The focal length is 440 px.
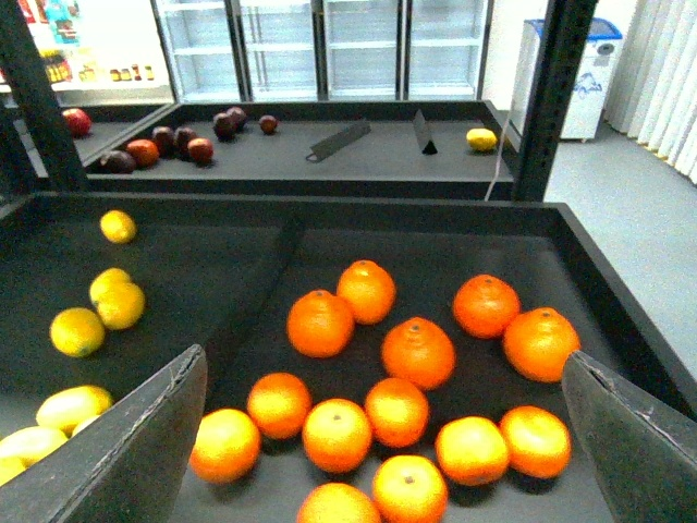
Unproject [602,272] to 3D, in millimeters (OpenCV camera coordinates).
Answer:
(408, 10, 692)

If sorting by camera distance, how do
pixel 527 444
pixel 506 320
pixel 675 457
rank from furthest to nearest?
pixel 506 320 → pixel 527 444 → pixel 675 457

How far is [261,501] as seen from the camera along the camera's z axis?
0.454m

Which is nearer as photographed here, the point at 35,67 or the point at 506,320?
the point at 506,320

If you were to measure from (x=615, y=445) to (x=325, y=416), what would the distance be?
418mm

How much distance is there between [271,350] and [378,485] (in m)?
0.296

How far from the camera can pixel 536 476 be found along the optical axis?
1.483 ft

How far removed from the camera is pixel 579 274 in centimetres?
75.8

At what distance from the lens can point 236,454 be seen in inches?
17.98

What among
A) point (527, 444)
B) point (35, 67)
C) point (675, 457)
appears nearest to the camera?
point (675, 457)

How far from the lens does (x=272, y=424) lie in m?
0.497

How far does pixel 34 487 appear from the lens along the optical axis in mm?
60

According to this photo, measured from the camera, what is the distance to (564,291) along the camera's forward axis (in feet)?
2.461

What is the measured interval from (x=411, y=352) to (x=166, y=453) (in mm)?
485

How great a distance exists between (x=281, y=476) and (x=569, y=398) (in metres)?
0.447

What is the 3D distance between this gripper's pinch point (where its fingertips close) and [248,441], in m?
0.424

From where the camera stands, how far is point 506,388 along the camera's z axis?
0.571 m

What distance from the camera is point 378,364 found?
0.628 metres

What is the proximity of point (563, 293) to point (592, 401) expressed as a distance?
2.396 feet

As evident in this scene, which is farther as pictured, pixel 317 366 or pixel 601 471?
pixel 317 366

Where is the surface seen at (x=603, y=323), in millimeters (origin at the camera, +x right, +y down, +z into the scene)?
(388, 86, 655)

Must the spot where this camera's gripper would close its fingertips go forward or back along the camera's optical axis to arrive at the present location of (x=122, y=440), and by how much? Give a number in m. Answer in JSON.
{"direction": "back", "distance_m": 0.031}

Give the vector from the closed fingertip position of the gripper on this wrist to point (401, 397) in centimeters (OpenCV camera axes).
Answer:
(5.2, 12.6, 39.4)

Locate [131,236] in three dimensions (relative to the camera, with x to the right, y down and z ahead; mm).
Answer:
(-474, -65, 940)

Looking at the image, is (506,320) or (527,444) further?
(506,320)

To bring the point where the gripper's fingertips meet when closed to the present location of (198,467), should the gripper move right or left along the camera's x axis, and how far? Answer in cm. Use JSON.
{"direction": "left", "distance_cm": 16.6}

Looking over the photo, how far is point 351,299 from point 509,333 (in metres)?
0.229
